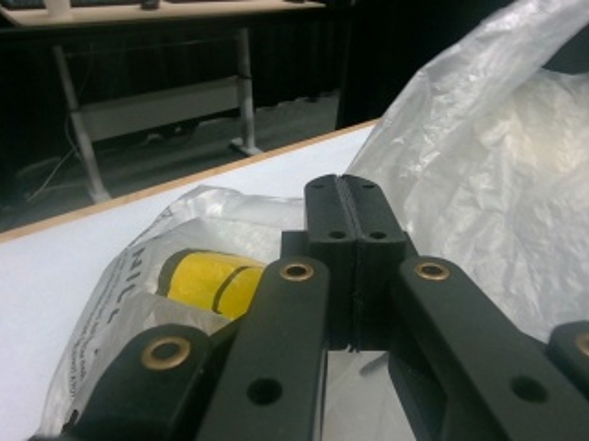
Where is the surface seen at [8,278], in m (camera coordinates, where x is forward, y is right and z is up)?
(0.349, -0.243, -0.049)

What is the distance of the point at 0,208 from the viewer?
1614mm

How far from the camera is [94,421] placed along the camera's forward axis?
50mm

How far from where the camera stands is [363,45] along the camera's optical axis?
1571 millimetres

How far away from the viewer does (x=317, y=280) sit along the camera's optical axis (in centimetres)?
7.6

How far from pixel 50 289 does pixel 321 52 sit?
100.46 inches

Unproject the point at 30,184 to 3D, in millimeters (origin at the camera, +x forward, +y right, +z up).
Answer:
(1727, -1112, 152)

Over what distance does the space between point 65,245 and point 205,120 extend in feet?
6.63

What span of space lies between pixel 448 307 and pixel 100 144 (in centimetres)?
215.4

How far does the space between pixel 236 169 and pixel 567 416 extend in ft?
1.65

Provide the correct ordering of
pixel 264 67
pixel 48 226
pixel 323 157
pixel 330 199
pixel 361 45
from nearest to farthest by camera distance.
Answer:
pixel 330 199 < pixel 48 226 < pixel 323 157 < pixel 361 45 < pixel 264 67

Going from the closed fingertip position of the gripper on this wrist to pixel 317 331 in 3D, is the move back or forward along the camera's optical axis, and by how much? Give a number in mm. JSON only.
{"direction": "back", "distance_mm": 49}

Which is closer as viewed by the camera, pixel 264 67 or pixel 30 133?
pixel 30 133

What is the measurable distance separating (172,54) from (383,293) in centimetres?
213.0

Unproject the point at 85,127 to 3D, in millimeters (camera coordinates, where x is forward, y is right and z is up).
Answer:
(1595, -815, 364)

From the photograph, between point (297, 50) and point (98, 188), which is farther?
point (297, 50)

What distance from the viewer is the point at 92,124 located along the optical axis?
1606 mm

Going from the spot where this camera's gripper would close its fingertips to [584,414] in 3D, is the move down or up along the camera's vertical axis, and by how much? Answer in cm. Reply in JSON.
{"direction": "down", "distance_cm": 2.0}

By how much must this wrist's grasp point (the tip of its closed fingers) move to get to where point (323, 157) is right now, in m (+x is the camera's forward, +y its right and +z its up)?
(0.456, 0.026, 0.092)

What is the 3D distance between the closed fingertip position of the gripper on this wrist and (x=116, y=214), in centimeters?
38.4

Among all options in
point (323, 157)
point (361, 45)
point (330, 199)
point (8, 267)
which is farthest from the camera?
point (361, 45)

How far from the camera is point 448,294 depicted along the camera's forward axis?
6.8 cm

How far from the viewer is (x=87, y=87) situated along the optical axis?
1.79m

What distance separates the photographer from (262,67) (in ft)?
7.80

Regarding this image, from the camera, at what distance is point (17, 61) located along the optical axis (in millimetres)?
1551

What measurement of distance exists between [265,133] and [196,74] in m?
0.47

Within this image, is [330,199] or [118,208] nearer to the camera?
[330,199]
